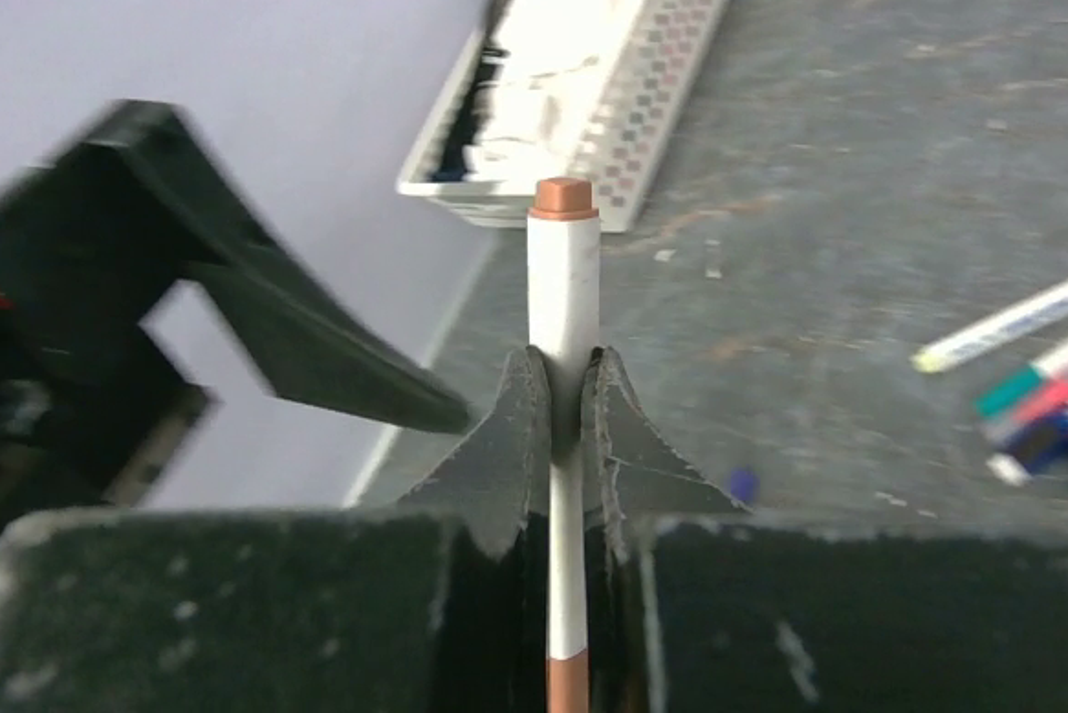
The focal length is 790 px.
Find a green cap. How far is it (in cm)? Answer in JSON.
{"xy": [1023, 382], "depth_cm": 34.3}
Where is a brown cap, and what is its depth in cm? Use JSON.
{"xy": [565, 195], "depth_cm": 13.2}
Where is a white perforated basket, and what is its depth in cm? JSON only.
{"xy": [645, 72], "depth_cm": 56.4}
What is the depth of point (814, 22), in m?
0.549
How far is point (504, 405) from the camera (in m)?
0.111
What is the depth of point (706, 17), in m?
0.604
